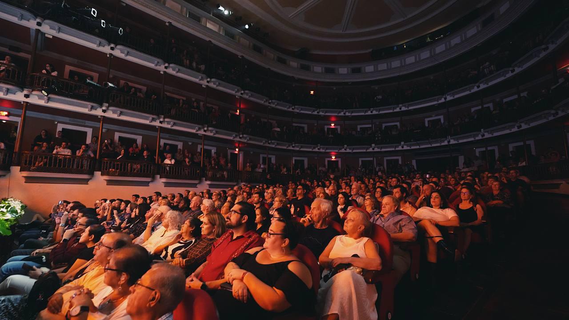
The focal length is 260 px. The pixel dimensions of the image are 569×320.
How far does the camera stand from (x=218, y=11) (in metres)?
15.0

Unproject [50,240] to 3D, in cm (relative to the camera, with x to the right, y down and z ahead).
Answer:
(-491, 168, 543)

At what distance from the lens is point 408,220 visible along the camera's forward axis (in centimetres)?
315

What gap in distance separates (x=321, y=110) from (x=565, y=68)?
12225 millimetres

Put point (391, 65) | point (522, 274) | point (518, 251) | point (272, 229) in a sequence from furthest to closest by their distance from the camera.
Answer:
1. point (391, 65)
2. point (518, 251)
3. point (522, 274)
4. point (272, 229)

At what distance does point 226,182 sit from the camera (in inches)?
555

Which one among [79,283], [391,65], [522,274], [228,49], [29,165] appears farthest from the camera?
[391,65]

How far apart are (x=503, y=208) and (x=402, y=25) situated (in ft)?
56.4

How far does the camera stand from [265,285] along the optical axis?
171cm

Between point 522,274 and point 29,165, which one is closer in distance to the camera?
point 522,274

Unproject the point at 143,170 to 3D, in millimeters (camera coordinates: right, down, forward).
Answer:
(-6042, 449, 11109)

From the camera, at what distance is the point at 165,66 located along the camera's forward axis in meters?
12.1

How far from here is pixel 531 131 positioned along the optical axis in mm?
13211

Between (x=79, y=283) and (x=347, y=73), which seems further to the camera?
(x=347, y=73)

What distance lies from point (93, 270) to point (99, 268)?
20 centimetres

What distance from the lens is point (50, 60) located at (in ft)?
34.8

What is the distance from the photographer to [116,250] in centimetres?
185

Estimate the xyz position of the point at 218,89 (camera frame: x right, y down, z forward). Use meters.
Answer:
(-3.60, -3.87, 14.22)

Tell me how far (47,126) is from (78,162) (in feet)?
9.17

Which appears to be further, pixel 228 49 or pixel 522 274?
pixel 228 49

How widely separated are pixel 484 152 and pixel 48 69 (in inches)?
851

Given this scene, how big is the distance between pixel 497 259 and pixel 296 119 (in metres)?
17.0

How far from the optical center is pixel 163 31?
43.0ft
